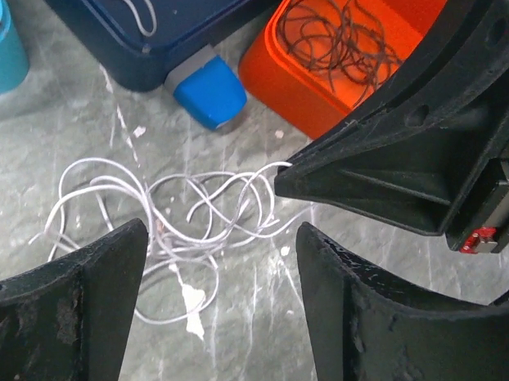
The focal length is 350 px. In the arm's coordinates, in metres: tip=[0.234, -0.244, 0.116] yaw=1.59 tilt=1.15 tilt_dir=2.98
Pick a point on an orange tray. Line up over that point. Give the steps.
Orange tray: at (297, 92)
Spot straight below the gripper: (169, 244)
Gap right in the picture ~ 0.080 m
Gap up in the picture ~ 0.109 m
Picture right, in the arm's axes = (cos(yaw), sin(yaw)) = (cos(1.59), sin(1.59)) = (-0.019, 1.000)
Picture up, in the arm's axes = (-sin(yaw), cos(yaw)) = (-1.000, -0.019)
Move = gap right * picture right + gap up * picture up = 0.080 * (-0.019, 1.000) + 0.109 * (-1.000, -0.019) = (-0.111, 0.078) m
New position = tip + move = (0.234, -0.244) + (-0.111, 0.078) = (0.123, -0.166) m
Length of the move = sqrt((-0.111)**2 + 0.078**2) = 0.136 m
Lined up already (within 0.02 m)? 0.136 >= 0.02, so no
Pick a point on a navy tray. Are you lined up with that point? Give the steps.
Navy tray: at (186, 13)
Spot straight below the gripper: (169, 244)
Gap right in the picture ~ 0.002 m
Gap up in the picture ~ 0.180 m
Picture right, in the arm's axes = (cos(yaw), sin(yaw)) = (cos(1.59), sin(1.59)) = (-0.019, 1.000)
Picture up, in the arm's axes = (-sin(yaw), cos(yaw)) = (-1.000, -0.019)
Move = gap right * picture right + gap up * picture up = 0.002 * (-0.019, 1.000) + 0.180 * (-1.000, -0.019) = (-0.180, -0.001) m
New position = tip + move = (0.234, -0.244) + (-0.180, -0.001) = (0.054, -0.245) m
Length of the move = sqrt((-0.180)**2 + (-0.001)**2) = 0.180 m
Lined up (within 0.02 m)? 0.180 >= 0.02, so no
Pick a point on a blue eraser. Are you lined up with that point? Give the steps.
Blue eraser: at (203, 82)
Spot straight below the gripper: (169, 244)
Gap right in the picture ~ 0.013 m
Gap up in the picture ~ 0.113 m
Picture right, in the arm's axes = (cos(yaw), sin(yaw)) = (cos(1.59), sin(1.59)) = (-0.019, 1.000)
Picture up, in the arm's axes = (-sin(yaw), cos(yaw)) = (-1.000, -0.019)
Move = gap right * picture right + gap up * picture up = 0.013 * (-0.019, 1.000) + 0.113 * (-1.000, -0.019) = (-0.113, 0.011) m
New position = tip + move = (0.234, -0.244) + (-0.113, 0.011) = (0.121, -0.233) m
Length of the move = sqrt((-0.113)**2 + 0.011**2) = 0.114 m
Lined up (within 0.02 m)? 0.114 >= 0.02, so no
